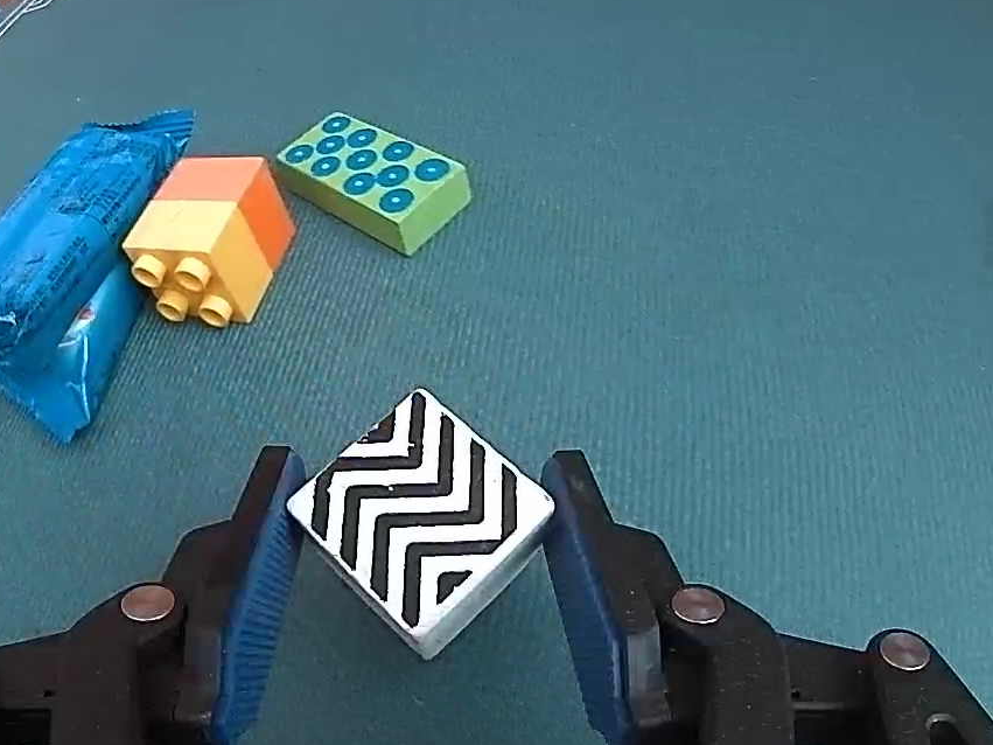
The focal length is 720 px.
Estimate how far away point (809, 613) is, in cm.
11.8
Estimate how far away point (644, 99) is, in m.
0.24
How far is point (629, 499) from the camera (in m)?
0.15
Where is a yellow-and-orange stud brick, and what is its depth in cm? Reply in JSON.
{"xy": [212, 232], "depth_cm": 18.7}
